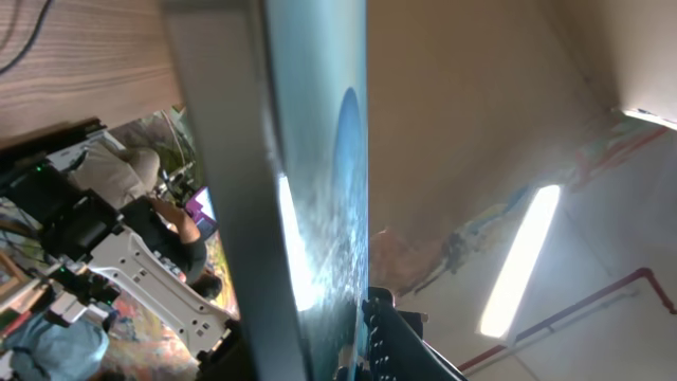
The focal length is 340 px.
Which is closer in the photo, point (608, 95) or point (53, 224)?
point (53, 224)

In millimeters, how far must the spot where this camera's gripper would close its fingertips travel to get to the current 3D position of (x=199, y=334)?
408

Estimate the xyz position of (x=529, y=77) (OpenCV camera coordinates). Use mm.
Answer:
(449, -269, 803)

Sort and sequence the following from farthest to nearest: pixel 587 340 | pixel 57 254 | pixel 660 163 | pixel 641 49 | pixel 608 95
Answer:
1. pixel 660 163
2. pixel 587 340
3. pixel 608 95
4. pixel 641 49
5. pixel 57 254

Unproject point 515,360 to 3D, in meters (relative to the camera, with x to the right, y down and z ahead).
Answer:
(1.169, 1.117, 2.250)

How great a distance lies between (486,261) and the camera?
7.483ft

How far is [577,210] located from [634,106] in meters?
1.929

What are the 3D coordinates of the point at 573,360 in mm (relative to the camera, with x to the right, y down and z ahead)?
(1444, 1038, 2086)

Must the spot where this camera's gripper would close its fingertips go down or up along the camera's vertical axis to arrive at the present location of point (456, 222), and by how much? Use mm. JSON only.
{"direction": "down", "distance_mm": 56}

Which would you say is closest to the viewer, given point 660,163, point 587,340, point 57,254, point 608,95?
point 57,254

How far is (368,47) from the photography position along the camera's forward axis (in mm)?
804

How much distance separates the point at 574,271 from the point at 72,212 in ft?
8.679

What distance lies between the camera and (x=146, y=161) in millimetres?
1680

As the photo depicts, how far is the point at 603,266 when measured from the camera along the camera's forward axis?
215.9cm

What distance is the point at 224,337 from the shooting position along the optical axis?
436mm

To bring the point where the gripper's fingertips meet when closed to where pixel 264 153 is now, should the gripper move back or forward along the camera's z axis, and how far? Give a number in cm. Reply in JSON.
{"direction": "back", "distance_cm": 5.0}

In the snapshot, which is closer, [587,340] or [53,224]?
[53,224]

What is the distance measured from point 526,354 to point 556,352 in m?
0.177

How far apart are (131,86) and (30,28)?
271 mm

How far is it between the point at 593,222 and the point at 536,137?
6.241ft

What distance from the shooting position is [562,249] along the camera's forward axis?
7.591 ft

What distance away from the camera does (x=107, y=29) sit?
14.77 inches

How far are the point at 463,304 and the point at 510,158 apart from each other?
67.72 inches

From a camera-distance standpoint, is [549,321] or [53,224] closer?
[53,224]

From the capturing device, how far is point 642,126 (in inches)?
90.06

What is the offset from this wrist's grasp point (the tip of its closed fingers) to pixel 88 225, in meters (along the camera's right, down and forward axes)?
(-0.325, 0.011, 0.346)

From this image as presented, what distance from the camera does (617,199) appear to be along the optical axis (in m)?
2.274
